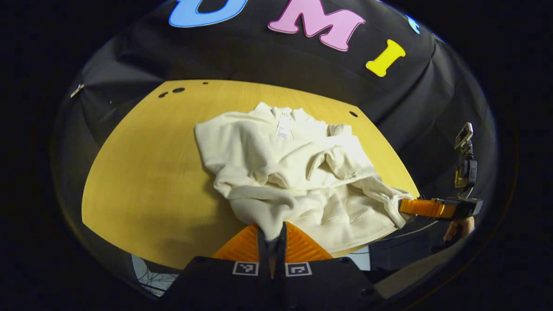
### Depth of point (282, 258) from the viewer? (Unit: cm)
7.4 centimeters

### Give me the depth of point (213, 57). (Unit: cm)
45.3 centimeters

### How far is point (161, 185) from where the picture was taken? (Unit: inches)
8.8 inches

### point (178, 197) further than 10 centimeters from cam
Yes

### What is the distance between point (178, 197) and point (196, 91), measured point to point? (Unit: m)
0.478 meters

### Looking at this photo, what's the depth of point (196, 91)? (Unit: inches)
18.9 inches

